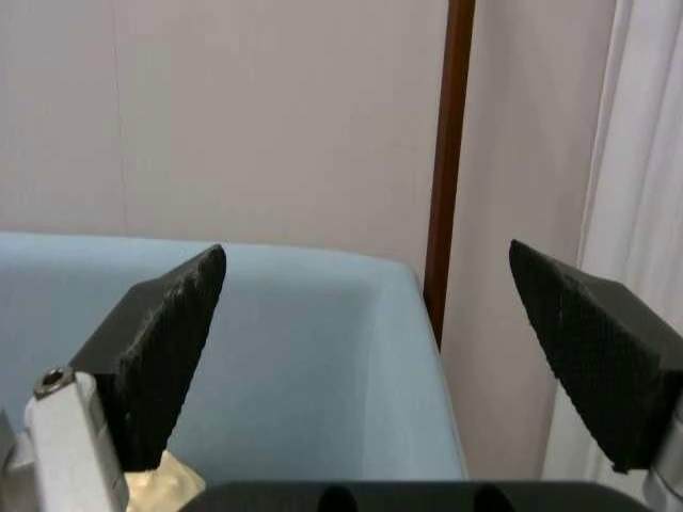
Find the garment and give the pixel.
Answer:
(175, 485)

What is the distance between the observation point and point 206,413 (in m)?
0.35

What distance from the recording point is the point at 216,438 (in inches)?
13.99

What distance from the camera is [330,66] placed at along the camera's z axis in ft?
1.43

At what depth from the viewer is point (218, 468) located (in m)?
0.36

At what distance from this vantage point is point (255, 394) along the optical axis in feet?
1.16

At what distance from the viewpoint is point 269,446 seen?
360 millimetres
